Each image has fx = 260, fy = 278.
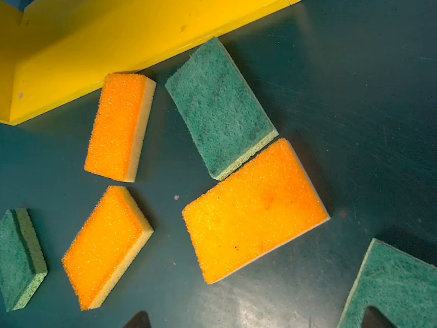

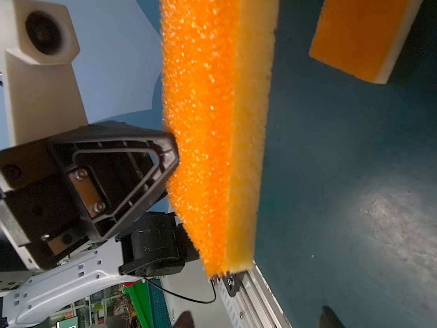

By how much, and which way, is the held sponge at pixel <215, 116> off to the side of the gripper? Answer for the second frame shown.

Something like 0.011 m left.

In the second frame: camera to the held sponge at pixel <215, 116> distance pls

Around 0.088 m.

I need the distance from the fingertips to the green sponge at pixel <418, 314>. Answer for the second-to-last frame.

approx 0.123 m

